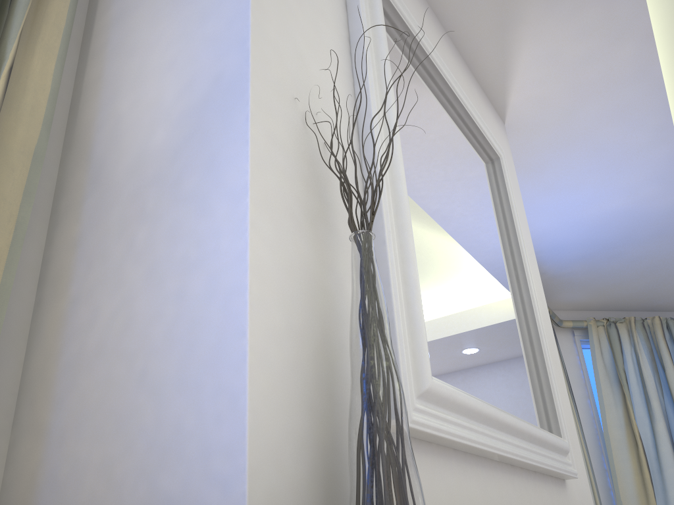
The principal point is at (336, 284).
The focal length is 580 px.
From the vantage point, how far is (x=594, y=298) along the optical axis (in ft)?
11.6

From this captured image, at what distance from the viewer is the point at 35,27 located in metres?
0.85

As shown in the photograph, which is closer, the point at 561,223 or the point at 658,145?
the point at 658,145

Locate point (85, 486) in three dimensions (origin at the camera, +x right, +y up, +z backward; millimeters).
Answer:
(-260, -210, -602)

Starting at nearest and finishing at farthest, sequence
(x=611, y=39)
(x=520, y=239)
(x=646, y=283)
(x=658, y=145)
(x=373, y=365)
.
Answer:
(x=373, y=365) < (x=520, y=239) < (x=611, y=39) < (x=658, y=145) < (x=646, y=283)

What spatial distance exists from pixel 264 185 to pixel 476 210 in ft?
2.64

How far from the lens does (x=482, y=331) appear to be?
1112mm

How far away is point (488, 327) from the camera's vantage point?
3.78ft

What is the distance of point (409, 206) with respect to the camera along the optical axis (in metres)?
0.98

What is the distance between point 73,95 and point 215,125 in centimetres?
41

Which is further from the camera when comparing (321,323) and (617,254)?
(617,254)

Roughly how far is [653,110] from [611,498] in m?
2.18

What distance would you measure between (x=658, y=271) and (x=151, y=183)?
325cm

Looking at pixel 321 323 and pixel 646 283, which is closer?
pixel 321 323

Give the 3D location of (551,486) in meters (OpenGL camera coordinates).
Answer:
(0.46, -0.43, -1.24)

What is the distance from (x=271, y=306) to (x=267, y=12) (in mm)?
422

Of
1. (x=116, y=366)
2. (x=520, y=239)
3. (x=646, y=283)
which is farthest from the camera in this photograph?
(x=646, y=283)

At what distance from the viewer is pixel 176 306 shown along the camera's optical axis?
62cm

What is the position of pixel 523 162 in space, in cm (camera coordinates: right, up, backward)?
(72, 47, -226)

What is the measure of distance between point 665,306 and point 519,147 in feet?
7.27

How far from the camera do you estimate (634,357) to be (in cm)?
353

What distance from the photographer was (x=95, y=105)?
888 mm

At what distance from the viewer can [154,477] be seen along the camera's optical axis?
1.80 ft
